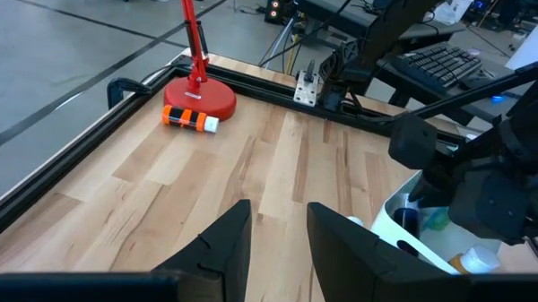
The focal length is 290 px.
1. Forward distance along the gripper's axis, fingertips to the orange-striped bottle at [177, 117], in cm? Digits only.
41.6
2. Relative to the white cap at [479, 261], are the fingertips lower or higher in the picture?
Higher
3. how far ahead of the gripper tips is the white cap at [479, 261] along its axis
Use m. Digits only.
0.155
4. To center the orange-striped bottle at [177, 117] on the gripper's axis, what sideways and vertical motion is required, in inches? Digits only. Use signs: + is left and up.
(+5.8, -1.8)
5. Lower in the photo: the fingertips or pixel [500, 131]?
The fingertips
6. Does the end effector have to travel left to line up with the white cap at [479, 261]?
No
